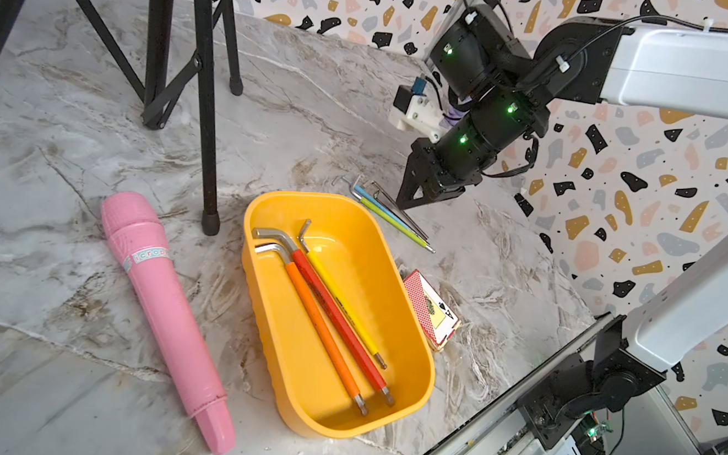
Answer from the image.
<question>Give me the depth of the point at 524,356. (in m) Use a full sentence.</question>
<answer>The point at 524,356 has a depth from the camera of 0.552 metres.</answer>
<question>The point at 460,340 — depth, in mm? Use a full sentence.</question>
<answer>The depth of the point at 460,340 is 504 millimetres.</answer>
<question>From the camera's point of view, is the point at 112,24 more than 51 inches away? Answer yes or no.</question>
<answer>No</answer>
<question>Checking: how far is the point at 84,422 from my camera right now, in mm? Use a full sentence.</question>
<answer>In this image, the depth of the point at 84,422 is roughly 271 millimetres.</answer>
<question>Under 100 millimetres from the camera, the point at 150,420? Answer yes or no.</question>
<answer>No</answer>
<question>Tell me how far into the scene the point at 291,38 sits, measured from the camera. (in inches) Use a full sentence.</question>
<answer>The point at 291,38 is at a depth of 28.3 inches.</answer>
